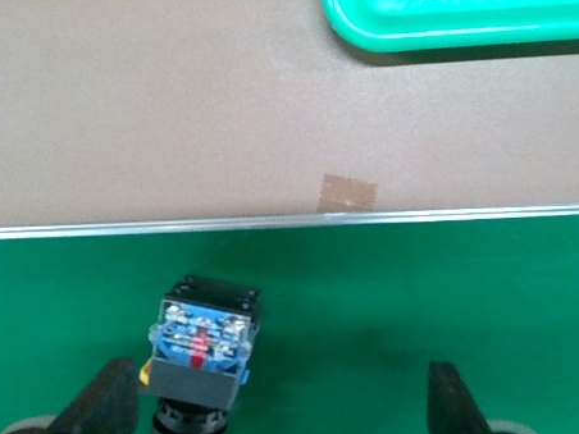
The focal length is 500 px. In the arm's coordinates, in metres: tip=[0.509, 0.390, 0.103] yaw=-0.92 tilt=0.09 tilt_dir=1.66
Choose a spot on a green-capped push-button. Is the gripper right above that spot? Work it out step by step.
Green-capped push-button: at (199, 379)
Spot straight below the gripper: (299, 332)
Gap right in the image ~ -0.029 m
Gap up in the image ~ 0.000 m
Image right, in the arm's axes = (cos(yaw), sin(yaw)) = (cos(-0.92), sin(-0.92)) = (0.606, -0.796)
Image up, in the arm's axes = (-sin(yaw), cos(yaw)) = (0.796, 0.606)
Move = gap right * image right + gap up * image up = -0.029 * (0.606, -0.796) + 0.000 * (0.796, 0.606) = (-0.018, 0.023) m
New position = tip + move = (0.509, 0.390) + (-0.018, 0.023) = (0.491, 0.413) m
Distance to move = sqrt((-0.018)**2 + 0.023**2) = 0.029 m
Lined up (within 0.02 m)? 0.029 >= 0.02, so no
